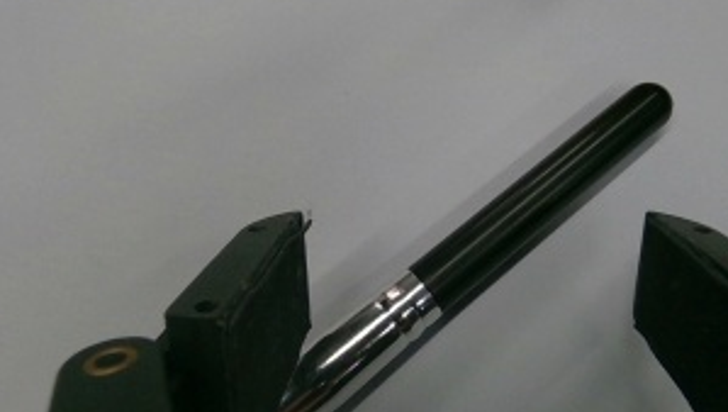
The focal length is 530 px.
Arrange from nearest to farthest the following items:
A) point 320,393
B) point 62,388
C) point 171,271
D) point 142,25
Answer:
point 62,388
point 320,393
point 171,271
point 142,25

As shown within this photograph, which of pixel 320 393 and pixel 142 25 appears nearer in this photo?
pixel 320 393

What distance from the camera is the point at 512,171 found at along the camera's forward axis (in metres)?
0.124

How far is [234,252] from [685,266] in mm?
68

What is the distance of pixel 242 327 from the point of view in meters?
0.069

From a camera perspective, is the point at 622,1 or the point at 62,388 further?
the point at 622,1

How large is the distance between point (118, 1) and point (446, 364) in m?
0.140

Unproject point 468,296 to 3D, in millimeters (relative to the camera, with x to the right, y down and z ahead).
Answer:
(23, 20, 114)

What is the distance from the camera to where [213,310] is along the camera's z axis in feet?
0.220

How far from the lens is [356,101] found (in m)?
0.138

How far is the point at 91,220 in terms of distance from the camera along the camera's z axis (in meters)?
0.136

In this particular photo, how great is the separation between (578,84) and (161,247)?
0.361 ft

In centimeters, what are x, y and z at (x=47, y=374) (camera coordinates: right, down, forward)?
(-6.9, 3.7, 12.2)

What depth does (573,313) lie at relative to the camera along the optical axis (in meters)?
0.109

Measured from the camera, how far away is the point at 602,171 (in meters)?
0.115

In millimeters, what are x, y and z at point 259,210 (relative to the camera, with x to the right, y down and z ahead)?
(-25, 1, 130)

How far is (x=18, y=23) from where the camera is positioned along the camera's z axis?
16.6cm

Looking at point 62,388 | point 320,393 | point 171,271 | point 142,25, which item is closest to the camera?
point 62,388

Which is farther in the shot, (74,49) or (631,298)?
(74,49)

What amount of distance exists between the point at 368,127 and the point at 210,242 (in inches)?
1.85

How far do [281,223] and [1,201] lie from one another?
0.092m

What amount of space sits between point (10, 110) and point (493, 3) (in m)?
0.134

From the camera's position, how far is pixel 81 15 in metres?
0.164
